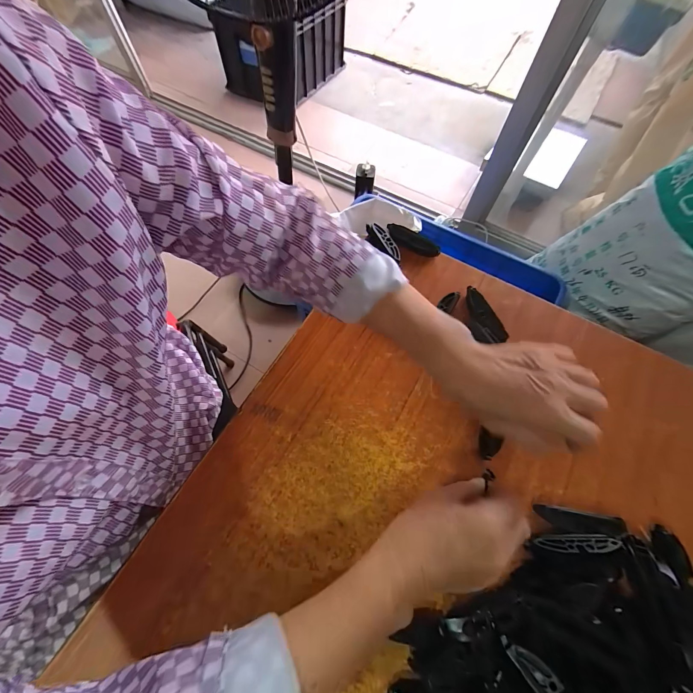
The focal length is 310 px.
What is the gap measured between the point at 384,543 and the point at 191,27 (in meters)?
2.64

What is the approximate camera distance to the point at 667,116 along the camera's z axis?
34.12 inches

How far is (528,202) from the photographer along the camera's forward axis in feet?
3.94

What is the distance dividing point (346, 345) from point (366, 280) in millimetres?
120

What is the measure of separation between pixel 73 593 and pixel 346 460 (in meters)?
0.31

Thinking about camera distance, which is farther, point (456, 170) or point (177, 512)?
point (456, 170)

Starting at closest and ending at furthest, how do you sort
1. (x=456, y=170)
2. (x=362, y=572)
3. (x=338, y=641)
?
(x=338, y=641) < (x=362, y=572) < (x=456, y=170)

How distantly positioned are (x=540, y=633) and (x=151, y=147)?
0.43m

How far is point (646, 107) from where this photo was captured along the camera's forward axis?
1096 mm

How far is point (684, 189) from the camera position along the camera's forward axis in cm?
61.8

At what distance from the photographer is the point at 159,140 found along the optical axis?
186mm

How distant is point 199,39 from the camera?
1.79m

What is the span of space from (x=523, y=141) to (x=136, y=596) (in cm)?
122.6

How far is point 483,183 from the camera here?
1007 mm

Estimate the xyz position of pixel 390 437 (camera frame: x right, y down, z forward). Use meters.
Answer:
(0.048, 0.099, 0.338)

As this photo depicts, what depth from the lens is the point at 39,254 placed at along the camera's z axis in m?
0.16

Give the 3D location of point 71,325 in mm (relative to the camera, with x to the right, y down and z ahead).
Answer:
(-170, -13, 192)

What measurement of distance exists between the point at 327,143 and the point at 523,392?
1.71 meters

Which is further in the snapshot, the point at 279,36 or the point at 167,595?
the point at 279,36

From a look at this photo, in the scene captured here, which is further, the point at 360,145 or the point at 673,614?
the point at 360,145

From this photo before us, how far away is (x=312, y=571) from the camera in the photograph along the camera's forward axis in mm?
288

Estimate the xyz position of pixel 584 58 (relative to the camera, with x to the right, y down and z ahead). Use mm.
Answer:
(582, -703, 760)

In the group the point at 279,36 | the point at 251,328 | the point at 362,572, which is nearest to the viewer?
the point at 362,572
